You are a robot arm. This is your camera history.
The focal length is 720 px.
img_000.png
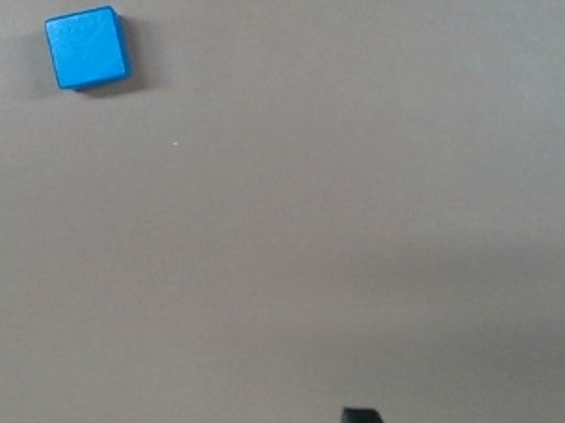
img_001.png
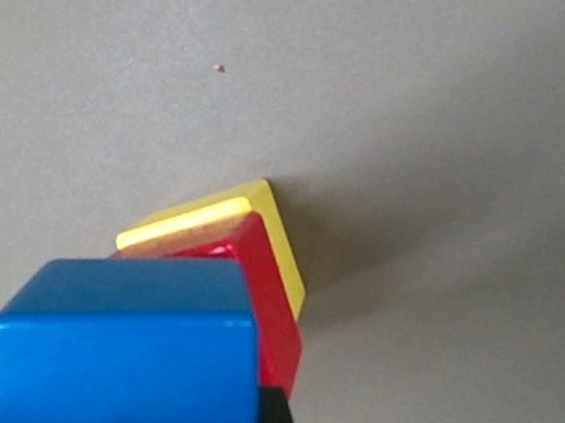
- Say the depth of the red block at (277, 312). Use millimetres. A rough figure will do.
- 217 millimetres
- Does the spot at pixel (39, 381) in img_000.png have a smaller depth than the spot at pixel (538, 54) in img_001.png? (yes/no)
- No
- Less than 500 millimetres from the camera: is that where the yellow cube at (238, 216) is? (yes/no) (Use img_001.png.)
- Yes
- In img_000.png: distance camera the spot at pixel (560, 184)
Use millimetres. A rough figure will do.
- 592 millimetres
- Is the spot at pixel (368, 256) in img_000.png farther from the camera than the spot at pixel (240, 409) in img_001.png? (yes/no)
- Yes
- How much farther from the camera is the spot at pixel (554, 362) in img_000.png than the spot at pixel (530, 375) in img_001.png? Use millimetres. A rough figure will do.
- 328 millimetres
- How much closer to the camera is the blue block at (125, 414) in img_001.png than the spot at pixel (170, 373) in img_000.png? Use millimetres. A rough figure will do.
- 450 millimetres
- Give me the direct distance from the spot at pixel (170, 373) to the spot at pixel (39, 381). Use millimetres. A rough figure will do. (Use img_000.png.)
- 105 millimetres
